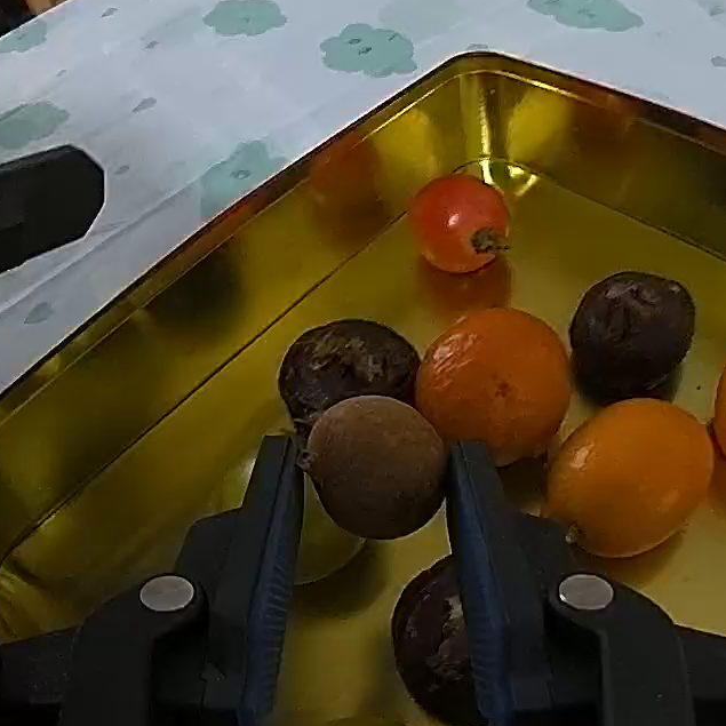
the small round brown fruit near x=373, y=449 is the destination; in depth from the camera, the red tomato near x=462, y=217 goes closer
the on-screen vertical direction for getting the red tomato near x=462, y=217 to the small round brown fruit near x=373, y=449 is down
